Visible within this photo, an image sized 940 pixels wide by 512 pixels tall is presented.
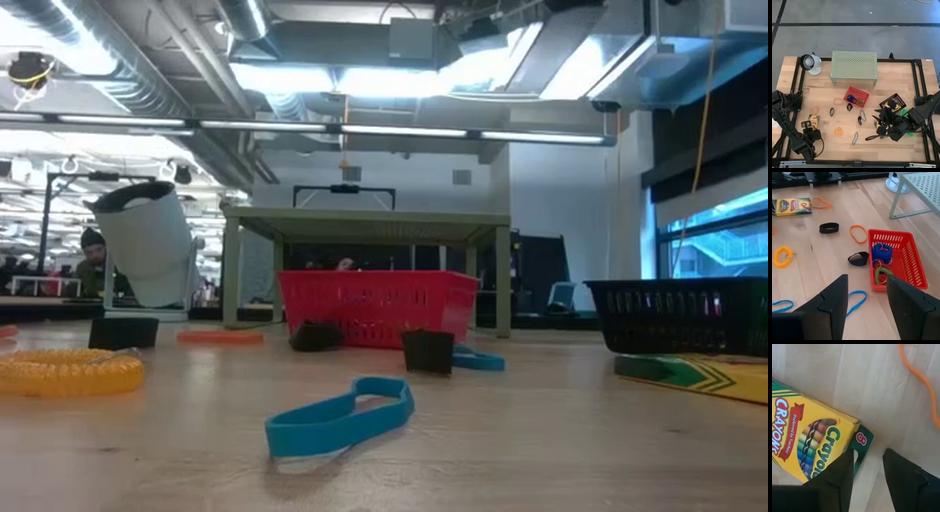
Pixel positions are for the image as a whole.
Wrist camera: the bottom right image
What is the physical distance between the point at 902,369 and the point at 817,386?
57 millimetres

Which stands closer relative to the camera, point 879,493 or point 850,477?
point 850,477

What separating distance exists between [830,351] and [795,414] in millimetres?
47

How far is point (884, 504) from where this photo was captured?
10.9cm

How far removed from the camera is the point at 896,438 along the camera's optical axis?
0.308 ft

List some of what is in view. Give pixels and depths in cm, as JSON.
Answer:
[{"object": "yellow-and-green crayon box", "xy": [797, 437], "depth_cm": 10.7}]

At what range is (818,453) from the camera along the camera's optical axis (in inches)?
4.04

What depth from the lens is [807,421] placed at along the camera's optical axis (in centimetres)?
10.1

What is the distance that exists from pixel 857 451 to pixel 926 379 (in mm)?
60

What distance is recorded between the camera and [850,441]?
3.92 inches

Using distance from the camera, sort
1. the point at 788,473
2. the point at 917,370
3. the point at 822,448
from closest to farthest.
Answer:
the point at 917,370 → the point at 822,448 → the point at 788,473

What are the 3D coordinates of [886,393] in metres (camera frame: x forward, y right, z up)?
(0.089, 0.018, 0.020)

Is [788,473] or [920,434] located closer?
[920,434]

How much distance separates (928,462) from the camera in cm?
9.0

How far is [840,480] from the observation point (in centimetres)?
6.2

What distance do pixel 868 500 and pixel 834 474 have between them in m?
0.061

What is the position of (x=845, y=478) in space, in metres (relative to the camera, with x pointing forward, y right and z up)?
(0.067, -0.005, -0.023)

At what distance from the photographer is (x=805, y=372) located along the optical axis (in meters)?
0.106
